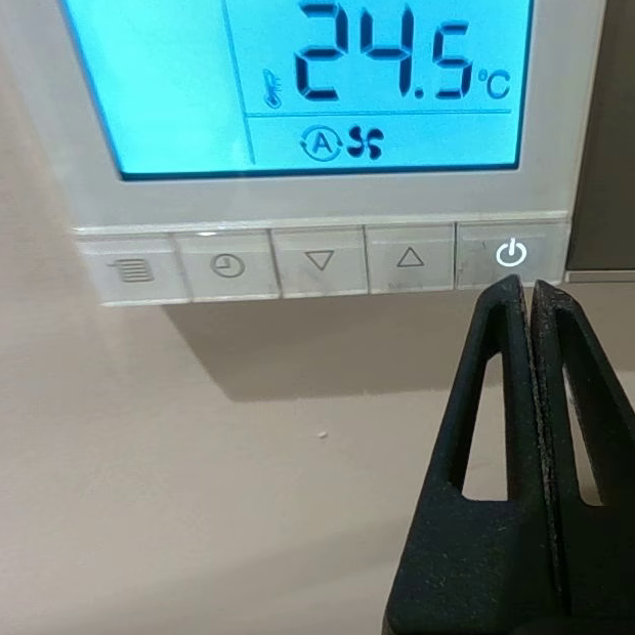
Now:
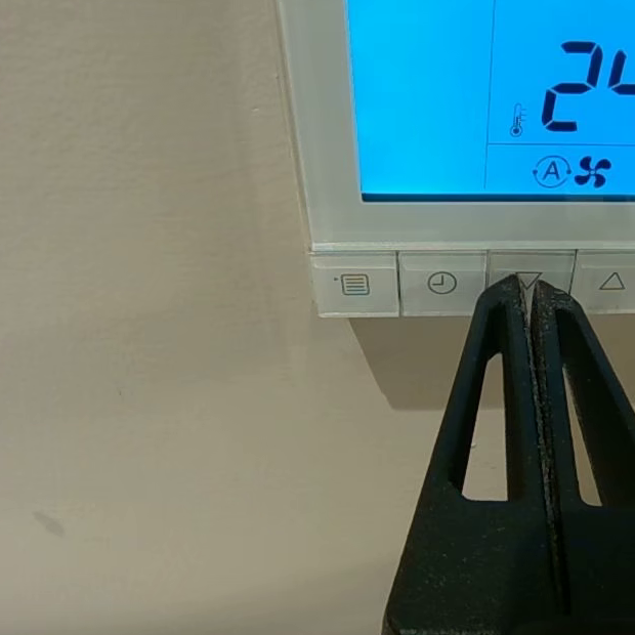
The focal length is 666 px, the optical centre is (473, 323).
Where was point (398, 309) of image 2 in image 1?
[188, 295]
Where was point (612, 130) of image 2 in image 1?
[376, 97]
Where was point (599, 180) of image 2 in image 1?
[374, 151]
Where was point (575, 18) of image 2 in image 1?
out of view
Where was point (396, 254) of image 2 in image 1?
[171, 236]
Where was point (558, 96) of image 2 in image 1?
[310, 63]
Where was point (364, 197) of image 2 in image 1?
[123, 176]
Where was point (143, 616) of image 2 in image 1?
[12, 629]
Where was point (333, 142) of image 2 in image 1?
[73, 118]
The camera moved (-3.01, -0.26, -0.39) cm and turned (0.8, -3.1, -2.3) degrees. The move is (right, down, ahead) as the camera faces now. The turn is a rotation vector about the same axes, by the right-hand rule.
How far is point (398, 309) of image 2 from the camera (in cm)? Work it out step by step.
In image 1: (188, 295)
Lens distortion: small
Corrected for the turn = (188, 295) rotated by (-0.8, 3.1, 2.3) degrees = (231, 294)
Parallax in x = 231 - 398 = -167 px
Pixels from centre = 231 - 473 = -242 px
Depth = (focal length × move right - pixels from centre × move ahead) / parallax = (666 × (-3.01) - (-242) × (-0.39)) / (-167) = (-2004.66 - 94.38) / (-167) = -2099.04 / (-167) = 12.6 cm
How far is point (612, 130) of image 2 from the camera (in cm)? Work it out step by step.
In image 1: (376, 97)
Lens distortion: small
Corrected for the turn = (376, 97) rotated by (-0.8, 3.1, 2.3) degrees = (422, 106)
Parallax in x = 422 - 612 = -190 px
Pixels from centre = 422 - 473 = -51 px
Depth = (focal length × move right - pixels from centre × move ahead) / parallax = (666 × (-3.01) - (-51) × (-0.39)) / (-190) = (-2004.66 - 19.89) / (-190) = -2024.55 / (-190) = 10.7 cm
